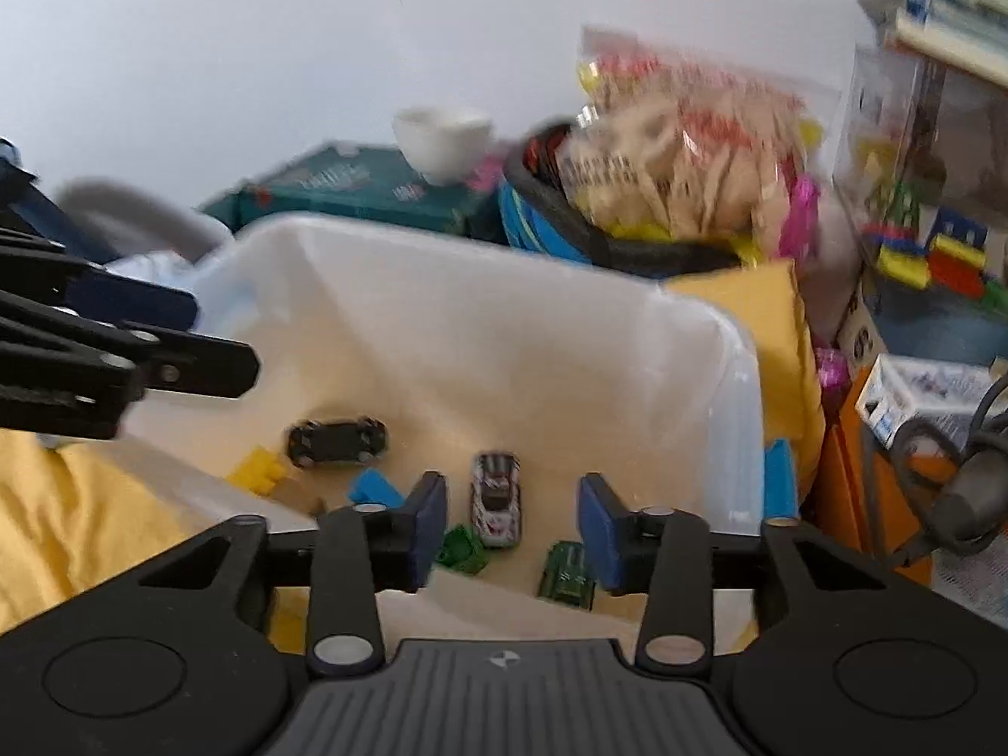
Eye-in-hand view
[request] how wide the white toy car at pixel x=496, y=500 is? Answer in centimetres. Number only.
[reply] 2.9
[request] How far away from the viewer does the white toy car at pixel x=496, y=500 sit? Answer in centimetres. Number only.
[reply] 31.3
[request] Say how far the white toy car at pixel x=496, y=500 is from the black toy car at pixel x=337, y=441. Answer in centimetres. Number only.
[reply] 10.5
